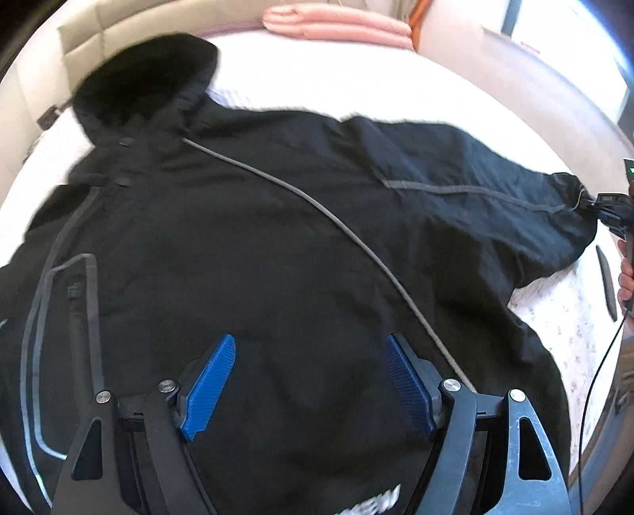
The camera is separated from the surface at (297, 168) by 18.5 centimeters.
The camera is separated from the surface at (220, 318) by 13.2 centimeters.
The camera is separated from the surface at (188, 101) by 22.9 centimeters.
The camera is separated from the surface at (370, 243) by 15.7 centimeters.
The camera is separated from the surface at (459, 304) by 13.9 centimeters.
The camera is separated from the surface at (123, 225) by 15.1 centimeters.
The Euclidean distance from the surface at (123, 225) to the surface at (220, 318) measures 12.0 centimeters.
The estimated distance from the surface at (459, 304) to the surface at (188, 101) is 36.5 centimeters.
